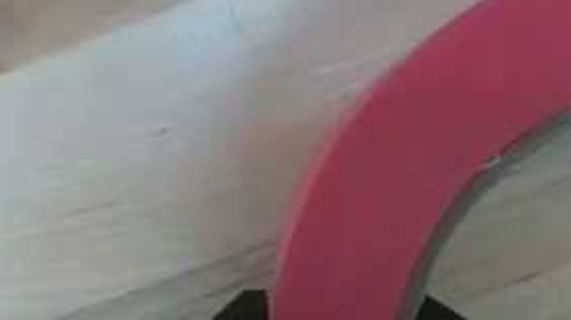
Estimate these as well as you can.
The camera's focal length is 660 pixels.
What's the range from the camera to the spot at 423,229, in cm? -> 8.9cm
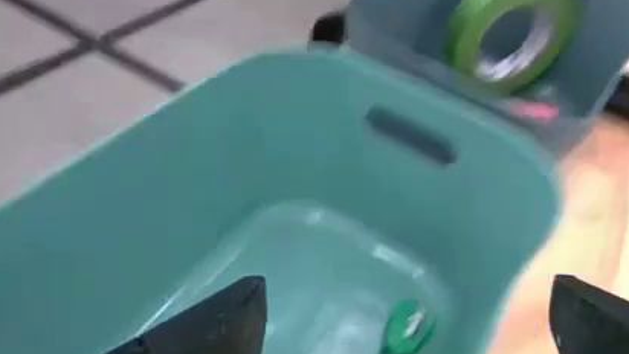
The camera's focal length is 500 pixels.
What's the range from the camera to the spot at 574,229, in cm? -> 37.6cm
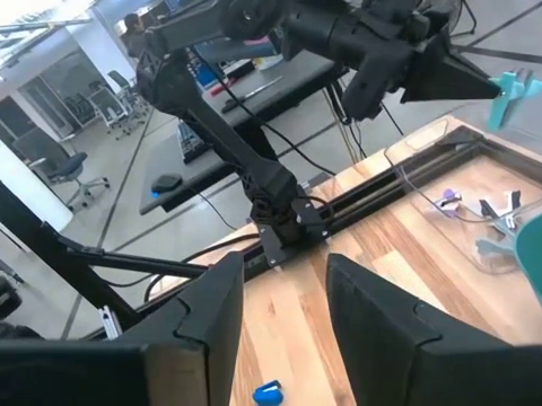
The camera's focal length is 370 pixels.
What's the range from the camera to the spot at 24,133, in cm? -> 423.6cm
